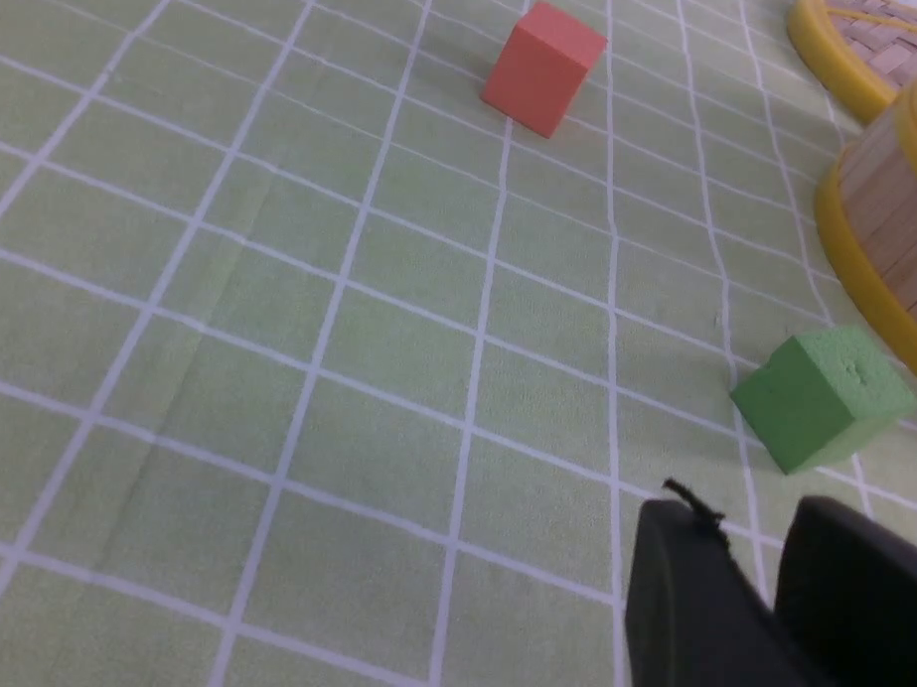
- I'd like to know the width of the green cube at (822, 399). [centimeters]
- 5.1 cm
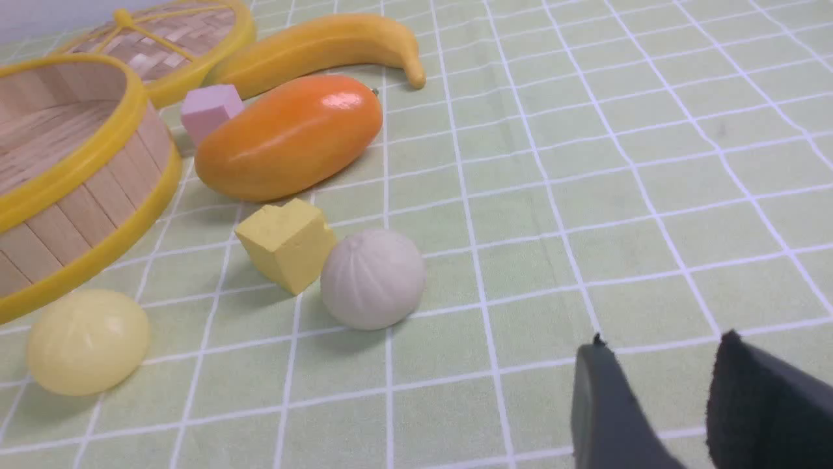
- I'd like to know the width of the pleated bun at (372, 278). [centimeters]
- 5.0 cm
